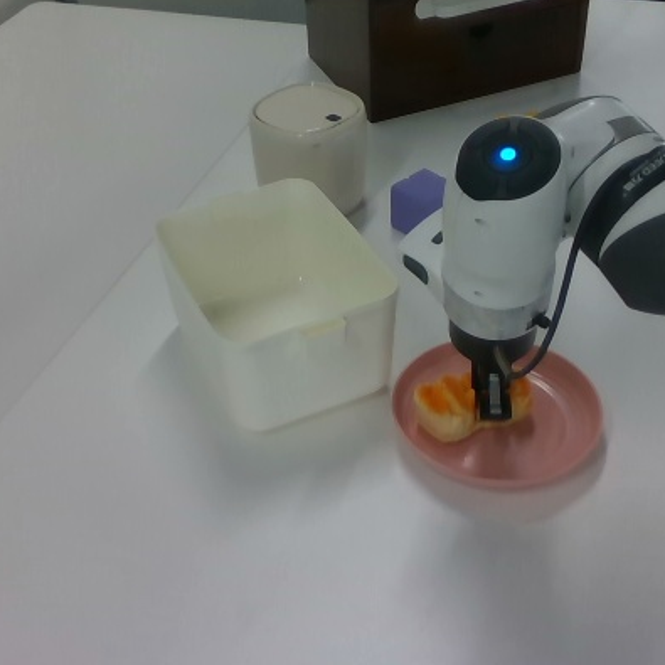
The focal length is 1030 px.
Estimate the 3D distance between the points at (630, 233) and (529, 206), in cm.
7.8
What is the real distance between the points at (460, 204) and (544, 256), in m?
0.077
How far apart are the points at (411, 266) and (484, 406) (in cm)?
13.7
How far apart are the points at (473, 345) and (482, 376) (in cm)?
4.6
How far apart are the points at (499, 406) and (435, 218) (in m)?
0.169
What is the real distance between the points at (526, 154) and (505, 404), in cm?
26.8
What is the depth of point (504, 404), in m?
0.869
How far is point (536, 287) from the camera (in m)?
0.760
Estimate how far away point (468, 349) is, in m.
0.848
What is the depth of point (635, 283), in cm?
69.6
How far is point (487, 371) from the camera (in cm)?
86.3
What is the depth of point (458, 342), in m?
0.854
